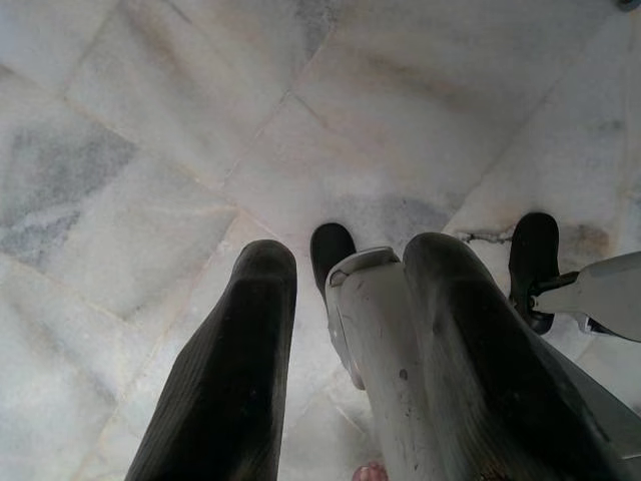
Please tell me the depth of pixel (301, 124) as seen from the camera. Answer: I'd estimate 60.5 centimetres.
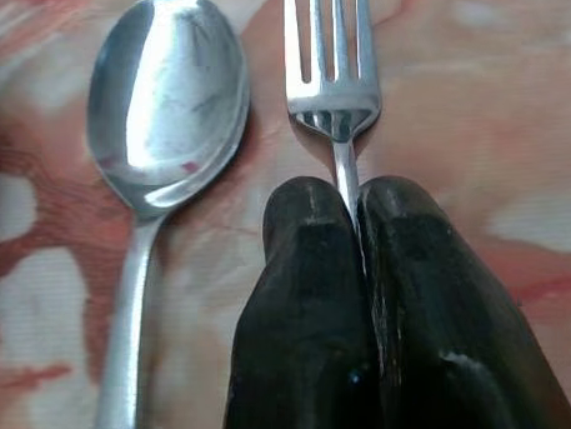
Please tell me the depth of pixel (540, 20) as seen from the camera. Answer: I'd estimate 12.7 centimetres.
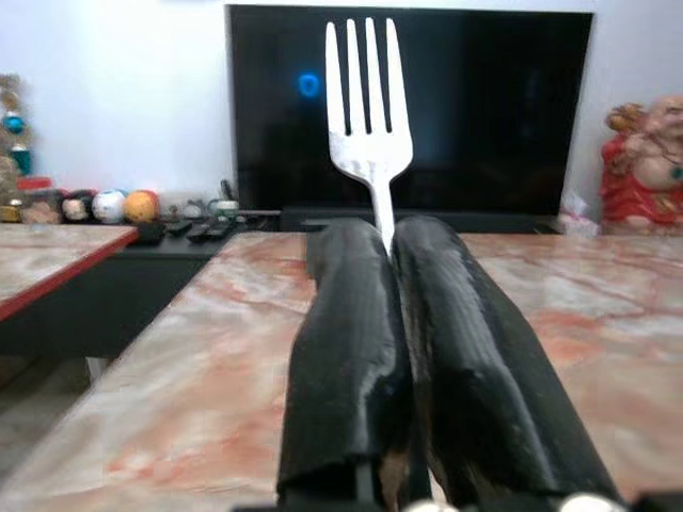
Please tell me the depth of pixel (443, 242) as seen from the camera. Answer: I'd estimate 8.1 centimetres.
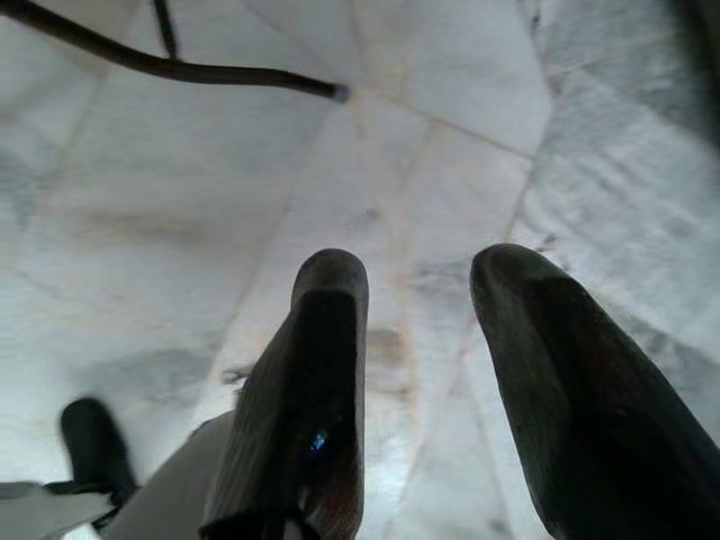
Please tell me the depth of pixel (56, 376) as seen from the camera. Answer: I'd estimate 58.8 centimetres.
